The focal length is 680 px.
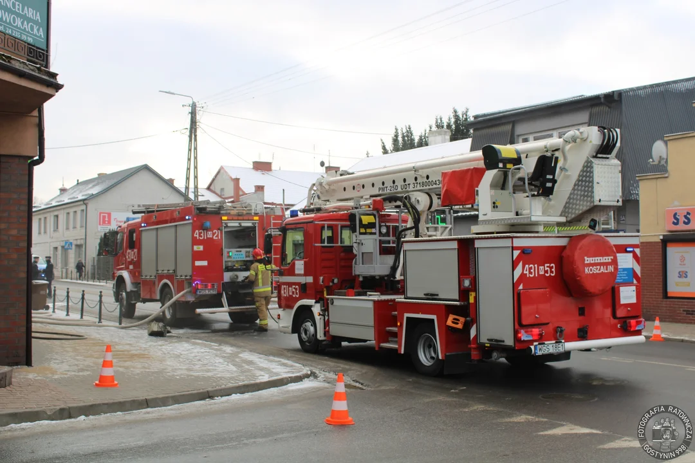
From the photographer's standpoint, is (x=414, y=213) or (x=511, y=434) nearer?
(x=511, y=434)

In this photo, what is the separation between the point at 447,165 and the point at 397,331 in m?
2.91

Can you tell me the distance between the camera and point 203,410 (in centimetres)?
845

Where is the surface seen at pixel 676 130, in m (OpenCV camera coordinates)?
(10.80, -3.32, 22.27)

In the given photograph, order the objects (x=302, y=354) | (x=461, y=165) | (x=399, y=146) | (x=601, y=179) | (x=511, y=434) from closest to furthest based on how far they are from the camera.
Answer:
(x=511, y=434)
(x=601, y=179)
(x=461, y=165)
(x=302, y=354)
(x=399, y=146)

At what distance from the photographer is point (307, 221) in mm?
13406

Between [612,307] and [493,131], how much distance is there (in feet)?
53.8

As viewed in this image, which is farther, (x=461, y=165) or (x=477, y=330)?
(x=461, y=165)

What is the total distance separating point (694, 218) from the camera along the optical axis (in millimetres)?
18250

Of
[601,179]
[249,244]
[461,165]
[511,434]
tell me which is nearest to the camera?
[511,434]

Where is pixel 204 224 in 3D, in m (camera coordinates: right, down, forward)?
(-3.82, -0.18, 18.09)

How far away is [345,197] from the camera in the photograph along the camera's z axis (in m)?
14.0

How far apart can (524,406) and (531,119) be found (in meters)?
17.4

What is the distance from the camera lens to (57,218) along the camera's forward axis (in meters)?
62.2

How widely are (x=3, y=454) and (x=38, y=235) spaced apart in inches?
2669

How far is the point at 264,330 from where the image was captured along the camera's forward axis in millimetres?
17641

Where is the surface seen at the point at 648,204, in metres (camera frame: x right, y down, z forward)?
(8.63, -0.76, 19.44)

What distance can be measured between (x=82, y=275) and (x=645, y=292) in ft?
150

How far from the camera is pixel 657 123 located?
72.4 feet

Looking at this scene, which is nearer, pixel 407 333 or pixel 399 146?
pixel 407 333

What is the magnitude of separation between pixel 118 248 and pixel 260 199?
26.7m

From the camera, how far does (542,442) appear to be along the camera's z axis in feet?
21.9

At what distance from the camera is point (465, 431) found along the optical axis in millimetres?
7184
